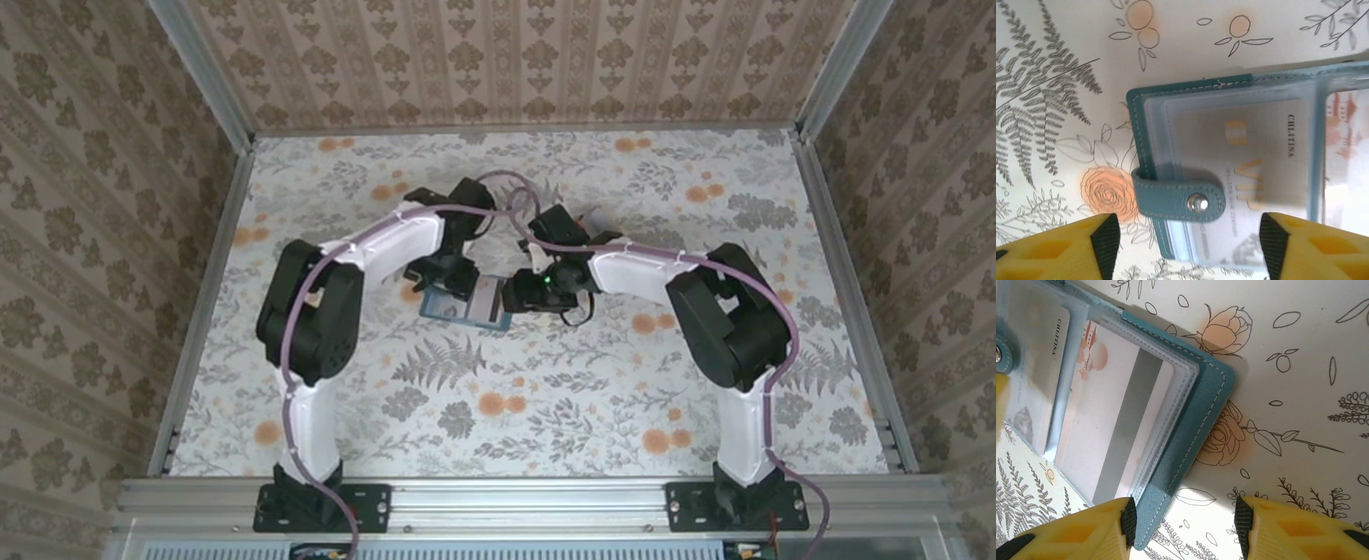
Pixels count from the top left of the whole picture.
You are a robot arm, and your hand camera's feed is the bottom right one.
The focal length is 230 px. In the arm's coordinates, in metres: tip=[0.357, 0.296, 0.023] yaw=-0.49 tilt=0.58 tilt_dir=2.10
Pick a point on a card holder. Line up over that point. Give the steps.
Card holder: at (1197, 420)
Spot straight below the gripper: (1197, 496)
Gap right in the picture ≈ 0.004 m
Gap up in the picture ≈ 0.035 m
Picture right, in the arm's axes = (cos(yaw), sin(yaw)) = (cos(-0.49), sin(-0.49)) = (0.882, -0.471)
Picture up, in the arm's axes = (-sin(yaw), cos(yaw)) = (0.471, 0.882)
Move = gap right * picture right + gap up * picture up = 0.004 * (0.882, -0.471) + 0.035 * (0.471, 0.882) = (0.020, 0.029) m
Goal = tip + move = (0.357, 0.296) + (0.020, 0.029) = (0.377, 0.325) m
Distance to move = sqrt(0.020^2 + 0.029^2) = 0.035 m
Lined up to begin with (within 0.02 m)? 0.035 >= 0.02, so no
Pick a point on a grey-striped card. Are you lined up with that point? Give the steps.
Grey-striped card: at (1121, 432)
Spot straight below the gripper: (1197, 496)
Gap right in the picture ≈ -0.031 m
Gap up in the picture ≈ 0.029 m
Picture right, in the arm's axes = (cos(yaw), sin(yaw)) = (cos(-0.49), sin(-0.49)) = (0.882, -0.471)
Picture up, in the arm's axes = (-sin(yaw), cos(yaw)) = (0.471, 0.882)
Move = gap right * picture right + gap up * picture up = -0.031 * (0.882, -0.471) + 0.029 * (0.471, 0.882) = (-0.014, 0.040) m
Goal = tip + move = (0.357, 0.296) + (-0.014, 0.040) = (0.343, 0.336) m
Distance to move = sqrt((-0.014)^2 + 0.040^2) = 0.042 m
Lined up (within 0.02 m)? 0.042 >= 0.02, so no
